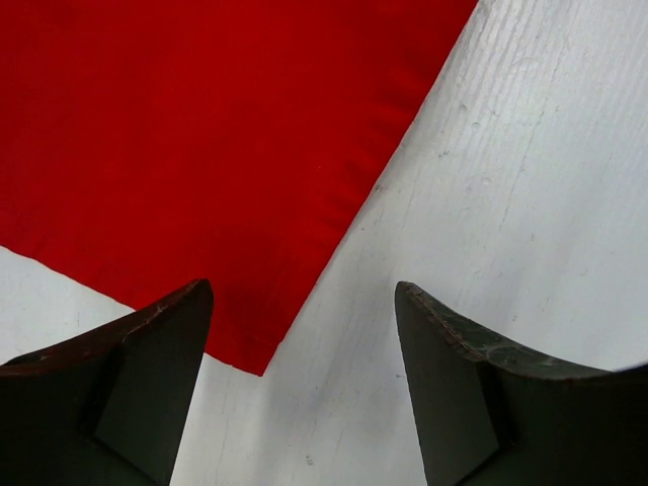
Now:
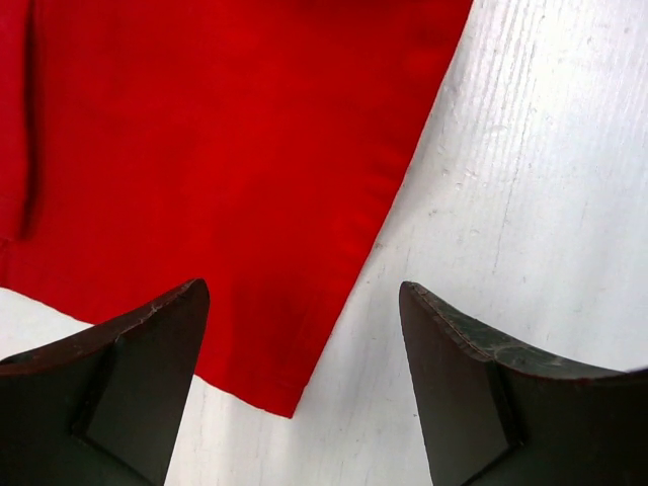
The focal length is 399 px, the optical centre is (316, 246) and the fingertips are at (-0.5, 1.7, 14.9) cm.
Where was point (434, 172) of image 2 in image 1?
[451, 107]
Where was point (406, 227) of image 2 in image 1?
[412, 169]
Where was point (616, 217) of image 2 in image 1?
[638, 175]
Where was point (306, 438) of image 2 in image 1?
[277, 396]
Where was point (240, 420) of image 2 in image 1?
[205, 375]
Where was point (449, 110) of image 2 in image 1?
[476, 34]
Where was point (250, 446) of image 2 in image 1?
[214, 402]
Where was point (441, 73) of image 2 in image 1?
out of view
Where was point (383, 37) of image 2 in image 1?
out of view
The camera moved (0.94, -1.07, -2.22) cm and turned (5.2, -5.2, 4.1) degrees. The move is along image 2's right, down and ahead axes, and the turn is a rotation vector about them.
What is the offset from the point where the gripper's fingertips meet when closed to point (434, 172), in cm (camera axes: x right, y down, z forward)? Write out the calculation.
Same point in image 1: (451, 107)
Lens distortion: small
Corrected for the turn = (451, 107) rotated by (-5.2, 5.2, -4.1) degrees = (479, 132)
Shift in x = 479 - 434 = 45 px
Pixels from centre = 479 - 316 = 163 px
Depth = (focal length * move right - pixels from centre * move ahead) / shift = (399 * 0.94 - 163 * (-2.22)) / 45 = (375.06 - (-361.86)) / 45 = 736.92 / 45 = 16.4 cm
Right of the camera = (x - centre x) * depth / focal length = (434 - 316) * 16.4 / 399 = 4.9 cm
Down from the camera = (y - centre y) * depth / focal length = (172 - 246) * 16.4 / 399 = -3.0 cm
Offset = (right, down, depth) - fingertips = (4.9, -3.0, 16.4) - (-0.5, 1.7, 14.9) = (5.4, -4.7, 1.5) cm
Between the fingers? no
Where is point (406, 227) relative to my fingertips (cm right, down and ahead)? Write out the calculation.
Same point in image 1: (412, 169)
Lens distortion: small
Corrected for the turn = (412, 169) rotated by (-5.2, 5.2, -4.1) degrees = (445, 197)
Shift in x = 445 - 406 = 39 px
Pixels from centre = 445 - 316 = 129 px
Depth = (focal length * move right - pixels from centre * move ahead) / shift = (399 * 0.94 - 129 * (-2.22)) / 39 = (375.06 - (-286.38)) / 39 = 661.44 / 39 = 17.0 cm
Right of the camera = (x - centre x) * depth / focal length = (406 - 316) * 17.0 / 399 = 3.8 cm
Down from the camera = (y - centre y) * depth / focal length = (227 - 246) * 17.0 / 399 = -0.8 cm
Offset = (right, down, depth) - fingertips = (3.8, -0.8, 17.0) - (-0.5, 1.7, 14.9) = (4.3, -2.5, 2.1) cm
Between the fingers? no
